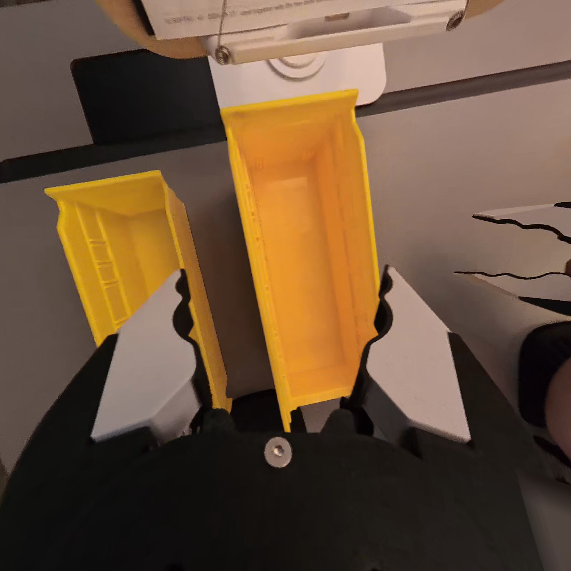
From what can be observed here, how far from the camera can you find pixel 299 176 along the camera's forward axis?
0.975ft

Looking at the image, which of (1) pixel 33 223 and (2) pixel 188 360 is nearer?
(2) pixel 188 360

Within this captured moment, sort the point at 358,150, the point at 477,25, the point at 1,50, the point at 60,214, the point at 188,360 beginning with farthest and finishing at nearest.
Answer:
the point at 477,25 → the point at 1,50 → the point at 60,214 → the point at 358,150 → the point at 188,360

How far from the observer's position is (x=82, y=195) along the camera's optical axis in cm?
23.5

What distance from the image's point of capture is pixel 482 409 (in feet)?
0.20

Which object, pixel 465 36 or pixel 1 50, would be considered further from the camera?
pixel 465 36

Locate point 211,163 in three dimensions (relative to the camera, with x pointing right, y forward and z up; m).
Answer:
(-0.099, 0.322, 0.165)

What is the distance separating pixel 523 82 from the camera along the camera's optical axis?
13.41 inches

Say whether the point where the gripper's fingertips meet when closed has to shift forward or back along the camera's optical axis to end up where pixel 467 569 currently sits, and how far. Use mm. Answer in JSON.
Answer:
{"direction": "back", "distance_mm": 116}

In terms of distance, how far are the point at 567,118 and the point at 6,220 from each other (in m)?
0.80

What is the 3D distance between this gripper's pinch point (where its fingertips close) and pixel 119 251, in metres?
0.25

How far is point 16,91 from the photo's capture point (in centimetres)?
29.1

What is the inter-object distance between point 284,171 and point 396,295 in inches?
9.63

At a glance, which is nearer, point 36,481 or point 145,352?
point 36,481

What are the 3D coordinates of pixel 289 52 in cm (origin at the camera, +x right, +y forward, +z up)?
(0.3, 19.1, 18.6)

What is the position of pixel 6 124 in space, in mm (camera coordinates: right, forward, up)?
(-344, 295, 199)

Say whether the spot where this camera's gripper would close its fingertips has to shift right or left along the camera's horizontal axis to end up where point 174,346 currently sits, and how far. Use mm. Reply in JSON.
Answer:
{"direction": "left", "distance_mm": 36}

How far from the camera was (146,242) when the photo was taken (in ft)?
1.08

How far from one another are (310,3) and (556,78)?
16.44 inches

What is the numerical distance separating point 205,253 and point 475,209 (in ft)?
1.34

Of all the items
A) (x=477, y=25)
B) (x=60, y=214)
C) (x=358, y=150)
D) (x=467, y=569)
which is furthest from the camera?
(x=477, y=25)

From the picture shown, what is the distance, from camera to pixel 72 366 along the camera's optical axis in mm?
348

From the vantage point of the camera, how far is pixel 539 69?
34.0 centimetres

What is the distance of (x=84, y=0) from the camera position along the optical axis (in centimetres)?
28.3

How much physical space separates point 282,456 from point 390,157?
15.48 inches

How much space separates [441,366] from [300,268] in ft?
0.81

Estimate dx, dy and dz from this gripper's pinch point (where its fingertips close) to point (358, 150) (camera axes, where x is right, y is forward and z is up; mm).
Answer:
(60, 41, 95)
